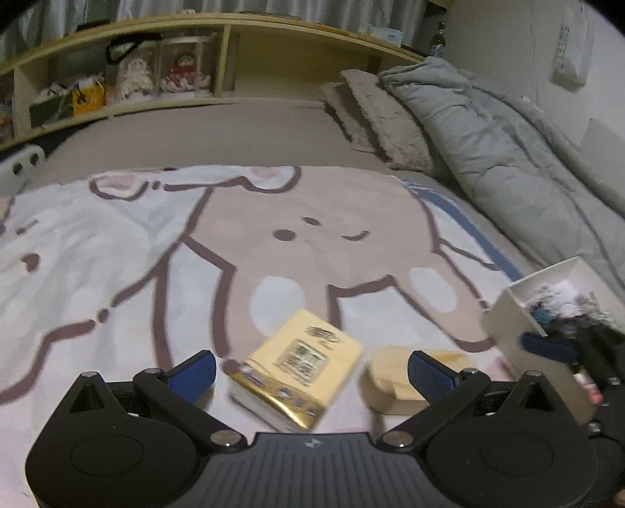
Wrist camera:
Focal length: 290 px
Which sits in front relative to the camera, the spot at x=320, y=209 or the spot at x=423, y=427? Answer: I'd say the spot at x=423, y=427.
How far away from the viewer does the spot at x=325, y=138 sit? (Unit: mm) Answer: The spot at x=325, y=138 sits about 660 mm away.
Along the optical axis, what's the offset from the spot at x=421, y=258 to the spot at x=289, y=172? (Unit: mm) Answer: I'd say 80 mm.
